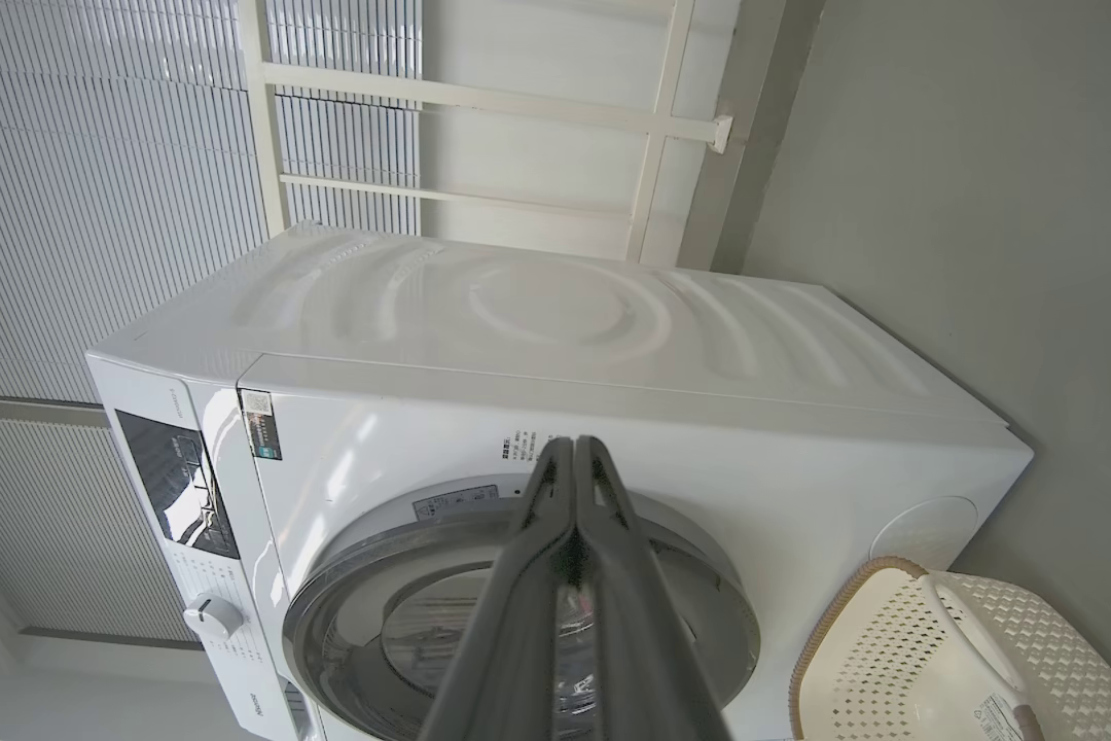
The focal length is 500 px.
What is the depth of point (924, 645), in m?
0.558
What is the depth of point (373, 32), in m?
1.128
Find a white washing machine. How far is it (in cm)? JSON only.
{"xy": [342, 394], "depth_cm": 39.9}
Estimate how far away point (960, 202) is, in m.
0.587
